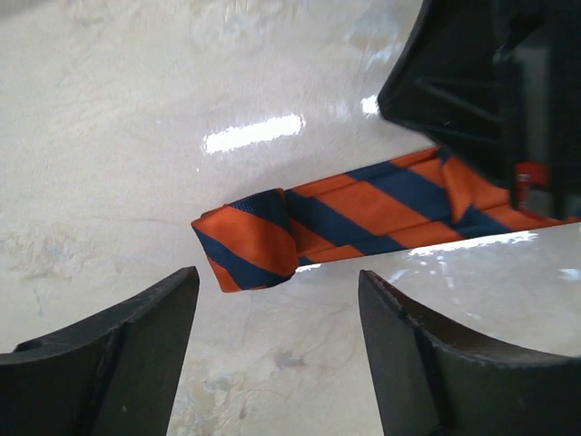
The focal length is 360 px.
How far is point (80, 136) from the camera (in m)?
0.254
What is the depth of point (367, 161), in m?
0.213
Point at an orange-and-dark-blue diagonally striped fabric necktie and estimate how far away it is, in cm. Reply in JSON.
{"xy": [420, 199], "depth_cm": 20.2}
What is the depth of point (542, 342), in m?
0.209
